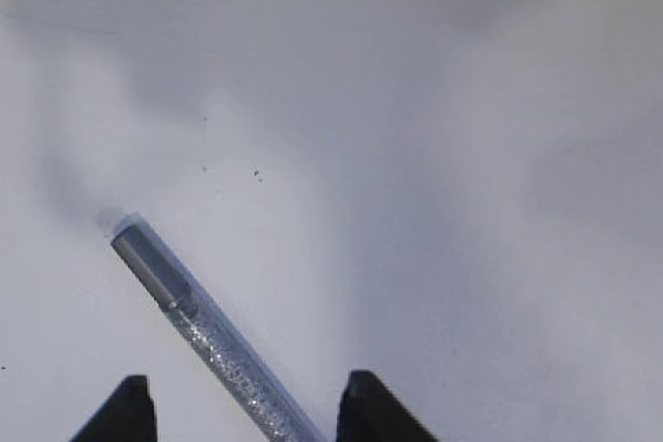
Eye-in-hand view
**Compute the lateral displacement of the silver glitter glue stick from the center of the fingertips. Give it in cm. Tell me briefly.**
0.6 cm left.

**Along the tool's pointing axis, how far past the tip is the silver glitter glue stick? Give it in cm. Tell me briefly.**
11.4 cm along the approach axis.

